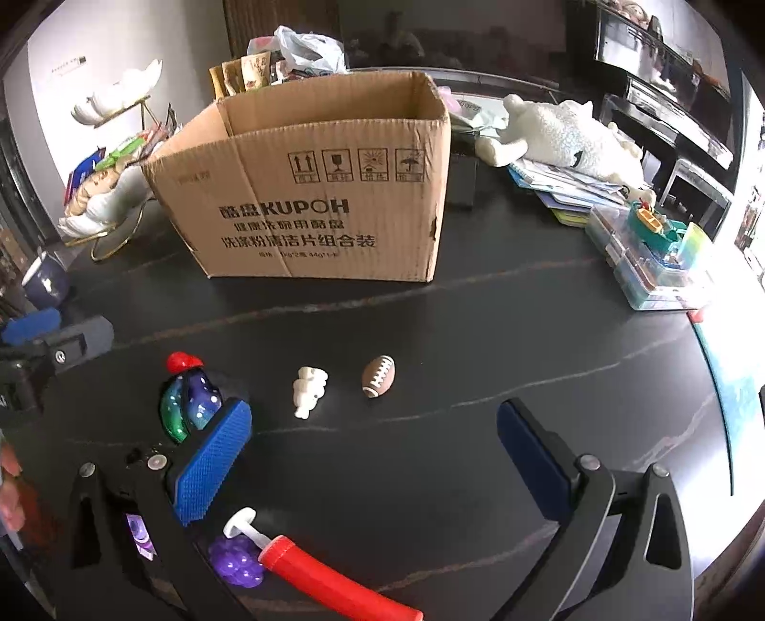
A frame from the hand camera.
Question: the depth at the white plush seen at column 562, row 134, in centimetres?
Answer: roughly 30.5 cm

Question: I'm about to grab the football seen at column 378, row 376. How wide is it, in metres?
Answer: roughly 0.021 m

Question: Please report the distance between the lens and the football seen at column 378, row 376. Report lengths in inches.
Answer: roughly 7.4 in

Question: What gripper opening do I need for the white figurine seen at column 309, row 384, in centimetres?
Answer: roughly 2.0 cm

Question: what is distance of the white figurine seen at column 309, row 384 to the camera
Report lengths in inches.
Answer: roughly 7.4 in

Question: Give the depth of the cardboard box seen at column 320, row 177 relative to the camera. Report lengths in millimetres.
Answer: roughly 171 mm

